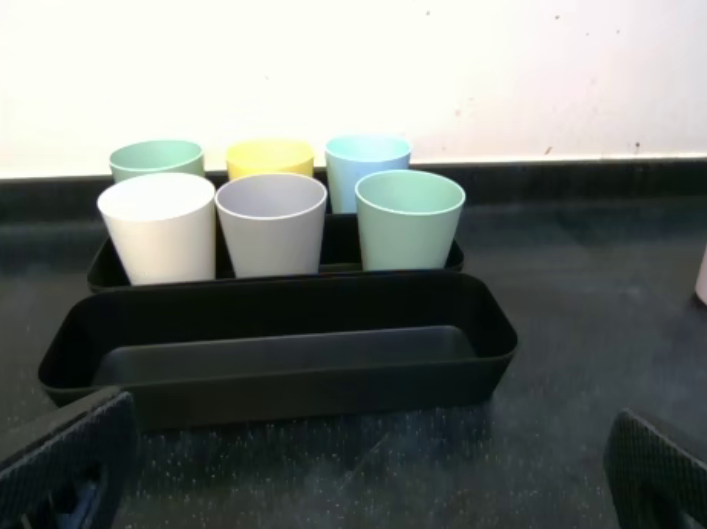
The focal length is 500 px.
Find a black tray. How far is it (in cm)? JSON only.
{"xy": [303, 346], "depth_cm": 33.1}
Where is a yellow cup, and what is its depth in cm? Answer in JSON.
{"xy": [273, 153], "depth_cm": 42.5}
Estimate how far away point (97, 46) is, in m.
0.414
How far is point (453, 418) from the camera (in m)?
0.286
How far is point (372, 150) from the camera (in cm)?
43.5
